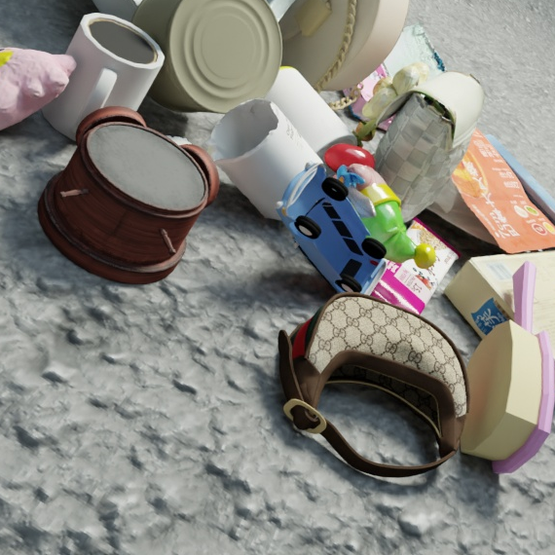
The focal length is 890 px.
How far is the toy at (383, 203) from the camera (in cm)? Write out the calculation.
Endpoints: (338, 144), (421, 268)
Actual size ≈ 14.4 cm
Apparent size = √((421 − 338)² + (268 − 144)²) = 149 px
Depth = focal length × actual size ÷ apparent size = 890 × 14.4 ÷ 149 = 86.0 cm
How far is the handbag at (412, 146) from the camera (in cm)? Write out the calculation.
Endpoints: (417, 83), (417, 215)
Actual size ≈ 14.2 cm
Apparent size = 215 − 83 = 132 px
Depth = focal length × actual size ÷ apparent size = 890 × 14.2 ÷ 132 = 95.7 cm
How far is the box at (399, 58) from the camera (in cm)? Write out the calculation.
Endpoints: (347, 111), (441, 56)
Actual size ≈ 15.1 cm
Apparent size = √((441 − 347)² + (111 − 56)²) = 109 px
Depth = focal length × actual size ÷ apparent size = 890 × 15.1 ÷ 109 = 123.3 cm
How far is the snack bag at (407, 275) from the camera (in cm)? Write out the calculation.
Endpoints: (435, 233), (393, 304)
Actual size ≈ 8.5 cm
Apparent size = √((435 − 393)² + (304 − 233)²) = 82 px
Depth = focal length × actual size ÷ apparent size = 890 × 8.5 ÷ 82 = 92.3 cm
